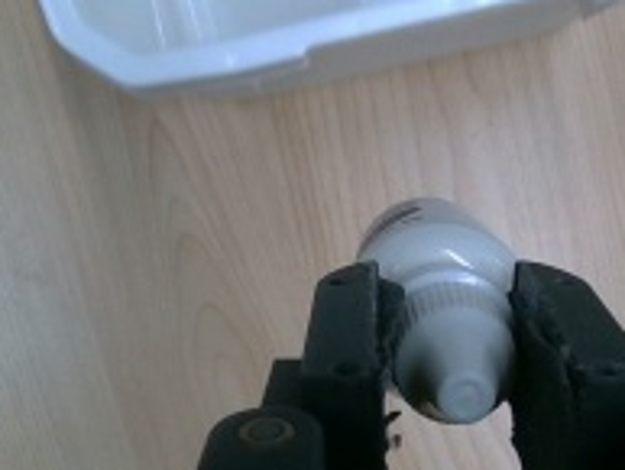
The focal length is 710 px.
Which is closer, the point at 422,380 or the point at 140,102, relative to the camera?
the point at 422,380

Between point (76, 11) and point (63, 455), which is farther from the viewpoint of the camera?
point (63, 455)

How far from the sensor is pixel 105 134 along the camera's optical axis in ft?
0.942

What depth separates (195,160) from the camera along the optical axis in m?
0.287

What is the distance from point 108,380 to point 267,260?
81 mm

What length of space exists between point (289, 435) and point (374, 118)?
225 mm

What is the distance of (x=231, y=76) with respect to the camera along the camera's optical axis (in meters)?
0.166

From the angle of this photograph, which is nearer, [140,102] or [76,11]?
[76,11]

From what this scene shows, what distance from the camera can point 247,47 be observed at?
0.160 meters

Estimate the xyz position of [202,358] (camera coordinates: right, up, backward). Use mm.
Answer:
(-44, -51, -292)

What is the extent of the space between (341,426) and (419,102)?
0.222 metres

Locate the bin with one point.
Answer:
(241,34)

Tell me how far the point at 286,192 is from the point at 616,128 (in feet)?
0.451

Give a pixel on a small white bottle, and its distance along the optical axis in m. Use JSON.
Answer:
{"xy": [442, 299], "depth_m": 0.097}

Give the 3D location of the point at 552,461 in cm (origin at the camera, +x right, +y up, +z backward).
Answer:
(2.8, -2.7, -7.9)

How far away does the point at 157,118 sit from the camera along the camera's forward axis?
286 millimetres

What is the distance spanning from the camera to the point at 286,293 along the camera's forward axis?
0.949 feet

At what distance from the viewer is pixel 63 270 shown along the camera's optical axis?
0.956ft

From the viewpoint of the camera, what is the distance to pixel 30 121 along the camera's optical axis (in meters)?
0.288
